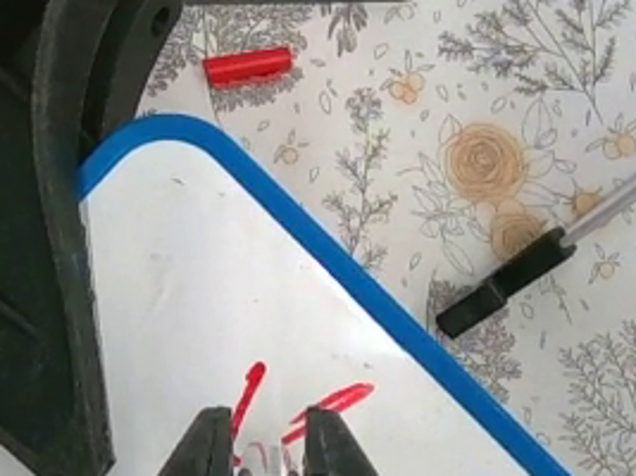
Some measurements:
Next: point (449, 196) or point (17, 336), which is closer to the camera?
Point (17, 336).
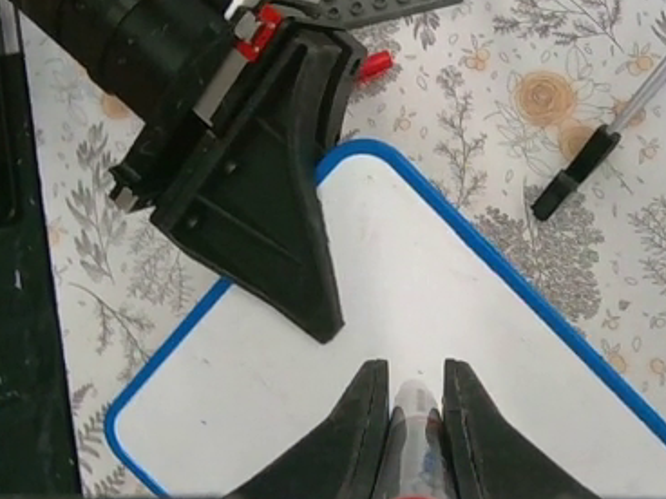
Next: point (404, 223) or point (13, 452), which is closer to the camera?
Point (404, 223).
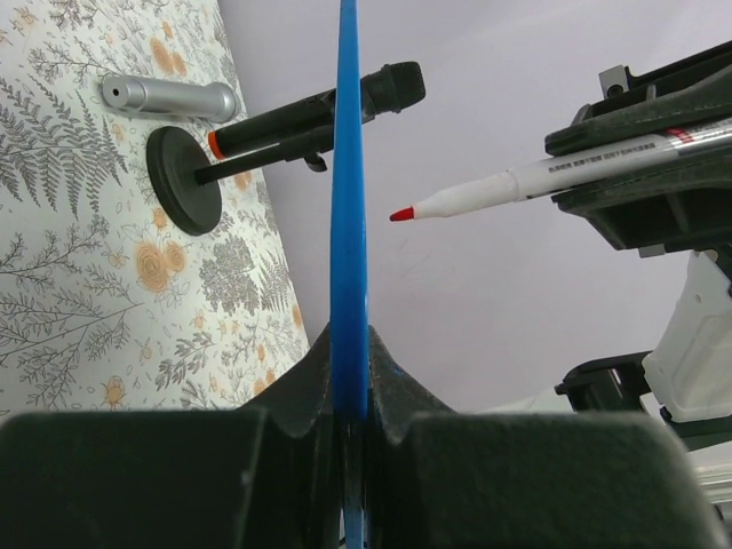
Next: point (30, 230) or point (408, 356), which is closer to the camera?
Point (30, 230).
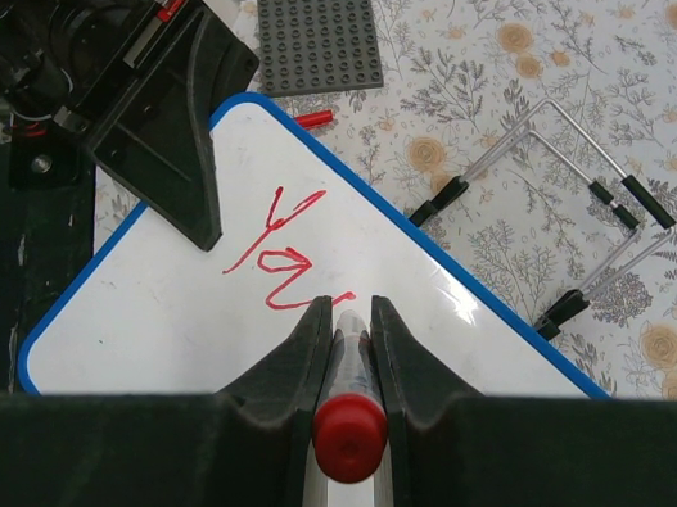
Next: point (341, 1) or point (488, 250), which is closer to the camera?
Point (488, 250).
